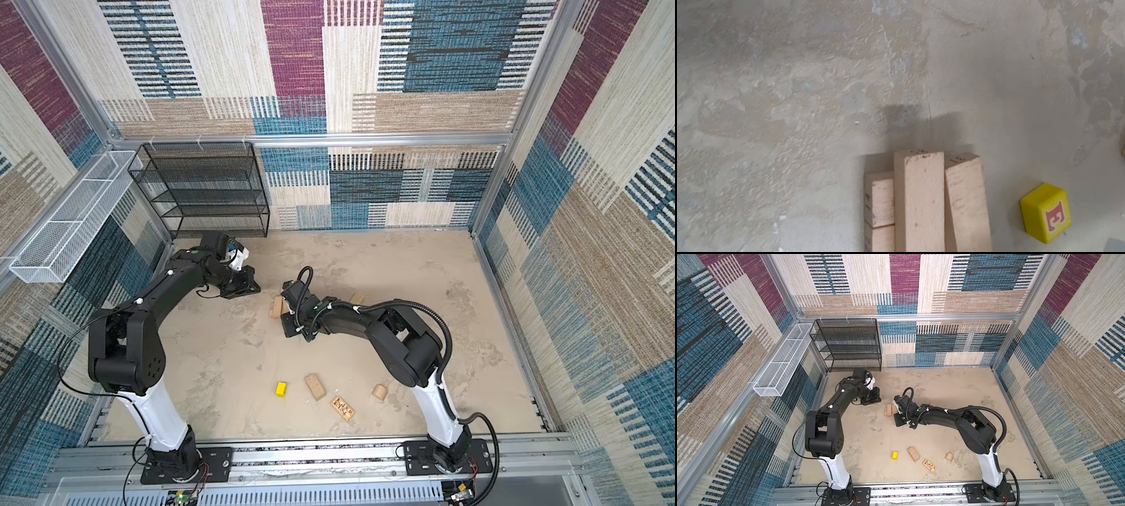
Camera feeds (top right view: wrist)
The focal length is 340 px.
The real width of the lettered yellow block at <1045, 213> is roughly 0.035 m.
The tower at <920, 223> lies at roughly 0.183 m from the camera.
